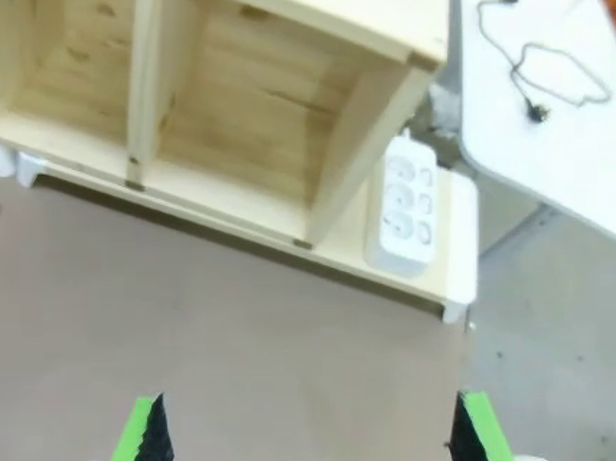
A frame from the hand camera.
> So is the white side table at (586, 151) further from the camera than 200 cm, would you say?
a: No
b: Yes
a
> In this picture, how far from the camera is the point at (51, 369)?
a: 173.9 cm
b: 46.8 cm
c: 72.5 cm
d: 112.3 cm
b
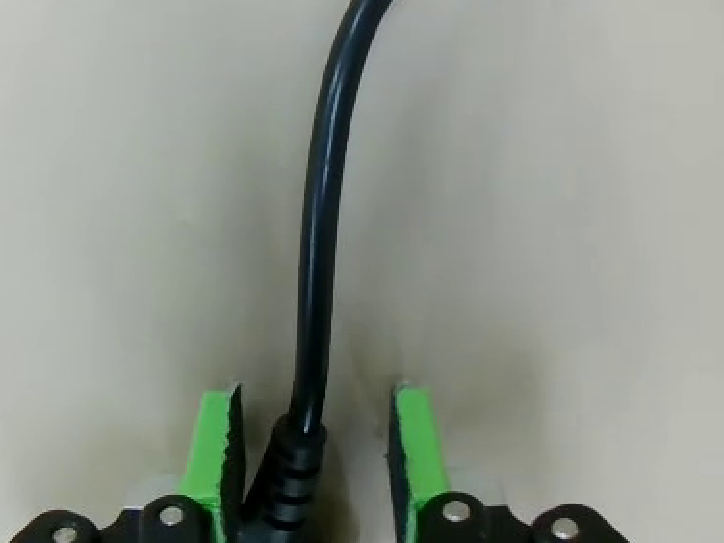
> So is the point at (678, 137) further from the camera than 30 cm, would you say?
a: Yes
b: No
b
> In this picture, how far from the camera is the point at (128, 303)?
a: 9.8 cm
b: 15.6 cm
b
